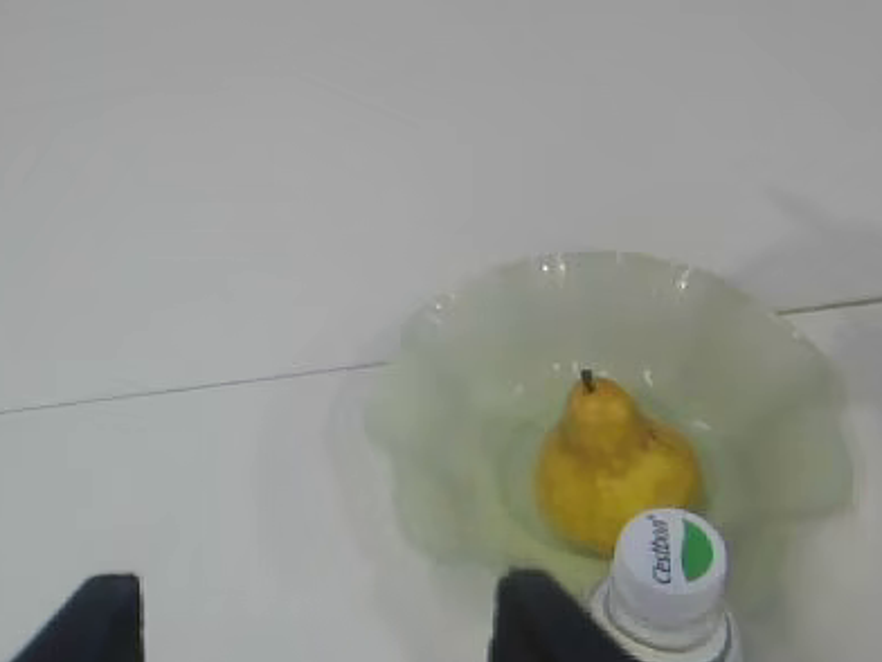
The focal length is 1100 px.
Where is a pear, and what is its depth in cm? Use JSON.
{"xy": [610, 464], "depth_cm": 49.0}
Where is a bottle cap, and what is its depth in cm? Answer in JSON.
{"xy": [669, 559], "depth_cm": 33.2}
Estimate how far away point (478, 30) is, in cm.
83.6
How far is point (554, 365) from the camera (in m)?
0.600
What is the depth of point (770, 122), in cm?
71.8
